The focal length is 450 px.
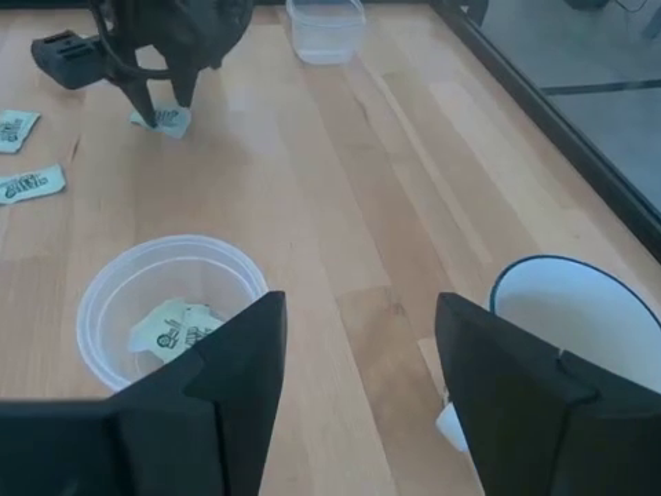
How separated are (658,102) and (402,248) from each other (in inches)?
127.70

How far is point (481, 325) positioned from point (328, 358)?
22.3 centimetres

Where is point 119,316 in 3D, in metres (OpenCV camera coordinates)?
(-0.129, 0.042, 0.268)

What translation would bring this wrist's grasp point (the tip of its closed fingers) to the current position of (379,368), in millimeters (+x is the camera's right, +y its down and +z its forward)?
(25, 62, 190)

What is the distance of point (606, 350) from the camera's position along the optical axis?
0.762ft

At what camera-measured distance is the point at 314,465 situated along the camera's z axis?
0.255 meters

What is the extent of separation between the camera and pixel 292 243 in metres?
0.359

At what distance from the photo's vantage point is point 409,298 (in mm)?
339

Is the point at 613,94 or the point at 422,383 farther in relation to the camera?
the point at 613,94

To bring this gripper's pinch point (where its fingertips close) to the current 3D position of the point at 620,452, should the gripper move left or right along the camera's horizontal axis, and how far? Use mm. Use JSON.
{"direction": "right", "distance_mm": 26}

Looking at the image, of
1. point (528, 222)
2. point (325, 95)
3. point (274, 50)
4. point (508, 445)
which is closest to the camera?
point (508, 445)

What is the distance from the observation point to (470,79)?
1.856 feet

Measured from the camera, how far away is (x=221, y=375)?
65 mm

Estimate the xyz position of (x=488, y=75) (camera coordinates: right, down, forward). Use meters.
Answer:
(0.203, -0.223, 0.577)

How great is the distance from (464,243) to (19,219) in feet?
1.187

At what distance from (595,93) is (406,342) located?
3.103 m

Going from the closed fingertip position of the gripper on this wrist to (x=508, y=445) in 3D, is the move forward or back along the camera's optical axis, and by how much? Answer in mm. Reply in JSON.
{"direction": "back", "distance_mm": 34}

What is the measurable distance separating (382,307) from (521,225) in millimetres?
167

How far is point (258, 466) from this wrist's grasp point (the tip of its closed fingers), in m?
0.041

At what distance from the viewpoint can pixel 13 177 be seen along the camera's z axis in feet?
1.205

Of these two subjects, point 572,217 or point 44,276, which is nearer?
point 44,276

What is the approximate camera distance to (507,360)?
0.075m

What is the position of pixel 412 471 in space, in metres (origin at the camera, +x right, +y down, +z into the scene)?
(0.048, 0.130, 0.259)

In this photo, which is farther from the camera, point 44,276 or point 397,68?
point 397,68

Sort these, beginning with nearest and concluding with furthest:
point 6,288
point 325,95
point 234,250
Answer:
point 234,250 < point 6,288 < point 325,95

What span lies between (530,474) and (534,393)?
14 millimetres

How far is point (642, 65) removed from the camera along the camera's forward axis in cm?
309.6
